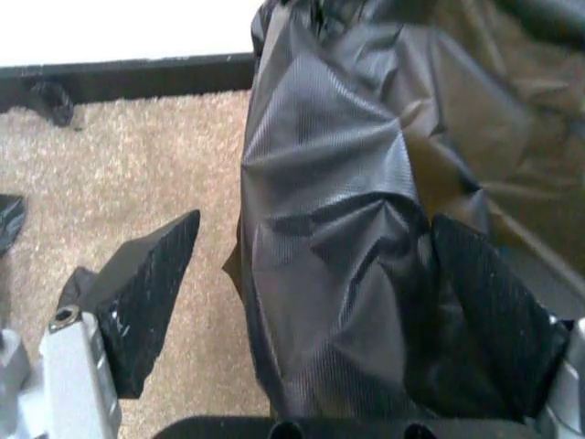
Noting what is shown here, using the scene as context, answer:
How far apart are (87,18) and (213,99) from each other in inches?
6.42

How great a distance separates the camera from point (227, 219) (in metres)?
0.395

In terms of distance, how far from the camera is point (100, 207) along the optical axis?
0.369m

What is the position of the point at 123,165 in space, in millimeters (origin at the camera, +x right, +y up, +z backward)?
(-222, 57, -389)

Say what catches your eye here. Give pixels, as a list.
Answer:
- bag (338, 239)

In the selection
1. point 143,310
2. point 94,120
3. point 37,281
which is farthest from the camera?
point 94,120

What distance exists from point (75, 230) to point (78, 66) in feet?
0.504

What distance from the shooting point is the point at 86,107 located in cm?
39.8

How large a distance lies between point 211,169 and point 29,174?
221mm

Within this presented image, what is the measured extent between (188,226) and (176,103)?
35.7 centimetres

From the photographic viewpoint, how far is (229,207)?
0.401 metres

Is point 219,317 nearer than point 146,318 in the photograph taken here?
No

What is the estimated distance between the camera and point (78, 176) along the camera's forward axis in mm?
374

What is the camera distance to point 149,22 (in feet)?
1.145

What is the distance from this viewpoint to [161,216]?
38.0 cm

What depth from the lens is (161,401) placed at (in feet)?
1.064

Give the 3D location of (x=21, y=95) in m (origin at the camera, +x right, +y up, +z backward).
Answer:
(-0.340, 0.120, -0.368)

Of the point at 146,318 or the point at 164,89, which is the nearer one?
the point at 146,318
